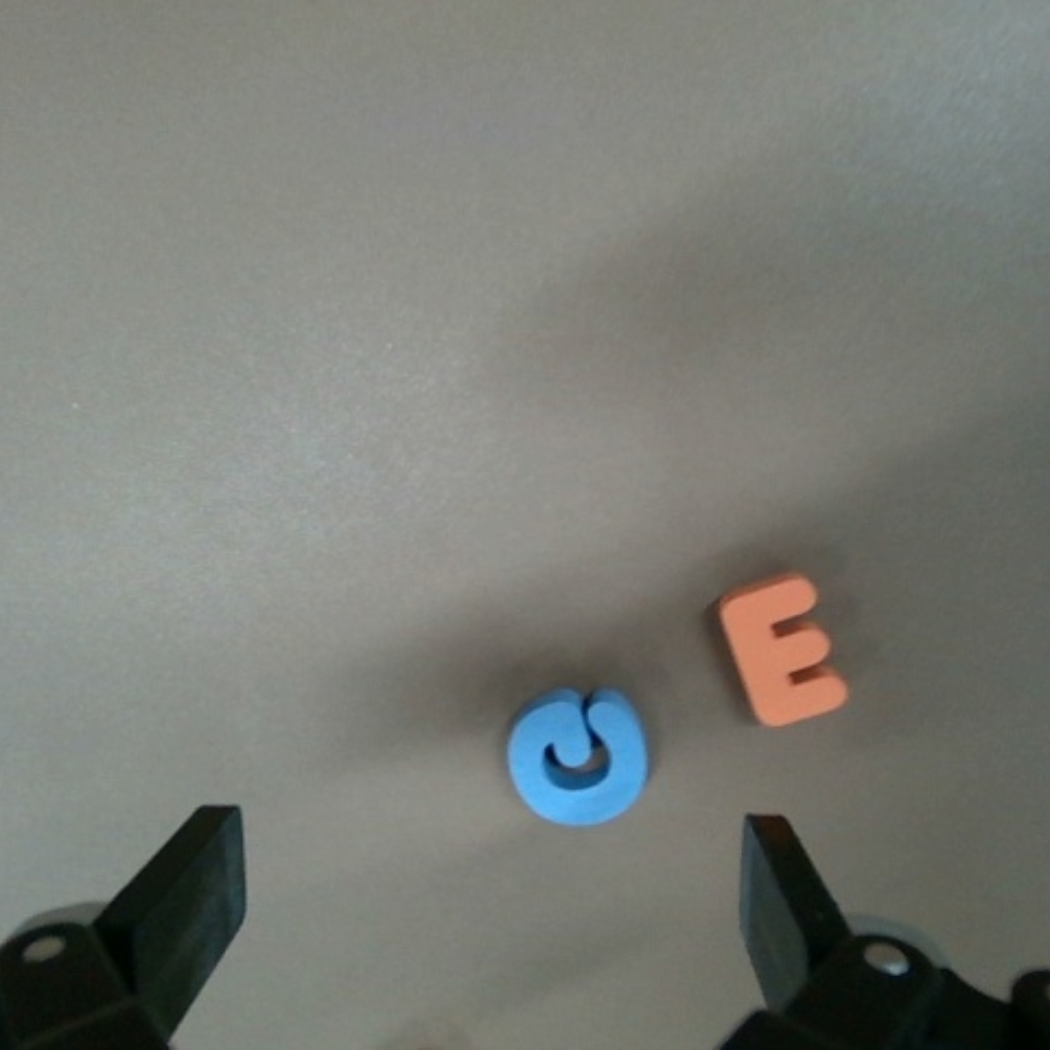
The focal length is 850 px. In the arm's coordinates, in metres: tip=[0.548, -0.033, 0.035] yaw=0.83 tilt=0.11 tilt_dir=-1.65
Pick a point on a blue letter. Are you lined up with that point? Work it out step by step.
Blue letter: pixel (582, 755)
Spot straight below the gripper: (516, 777)
Offset right in the image ≈ 0.015 m
Offset up in the image ≈ 0.006 m
Image right, in the arm's axes = (cos(yaw), sin(yaw)) = (cos(0.83), sin(0.83)) = (0.675, 0.738)
Image up, in the arm's axes = (-sin(yaw), cos(yaw)) = (-0.738, 0.675)
Move = offset right × image right + offset up × image up = 0.015 × (0.675, 0.738) + 0.006 × (-0.738, 0.675) = (0.006, 0.015) m
New position = tip + move = (0.548, -0.033) + (0.006, 0.015) = (0.554, -0.018) m
Distance to move = √(0.006² + 0.015²) = 0.016 m
Lined up (within 0.02 m)? 0.016 < 0.02, so yes
